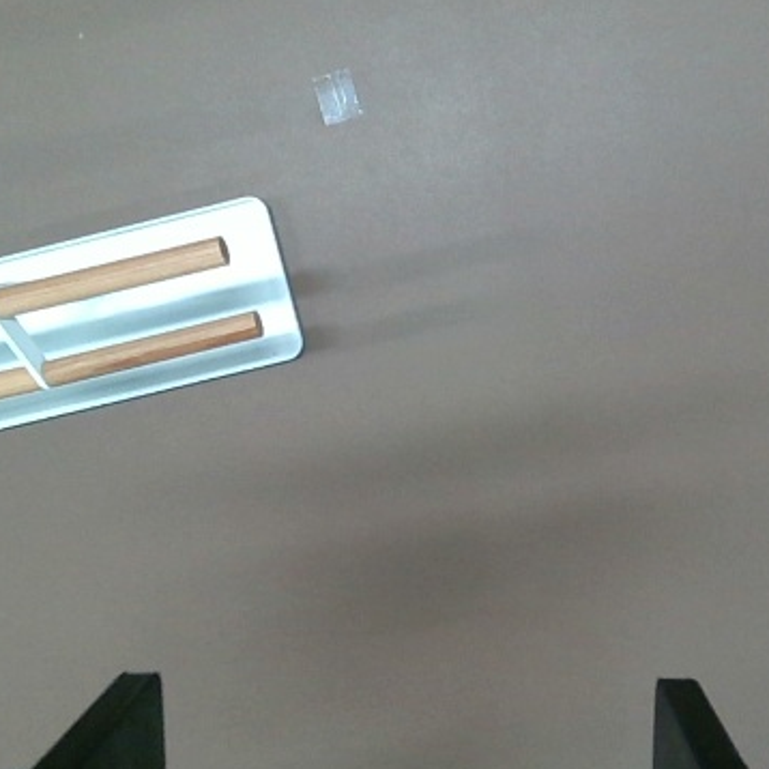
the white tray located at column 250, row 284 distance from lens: 0.531 metres
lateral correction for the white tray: left 0.127 metres
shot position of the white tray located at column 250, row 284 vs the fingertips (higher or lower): higher
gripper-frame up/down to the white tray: up 0.090 metres
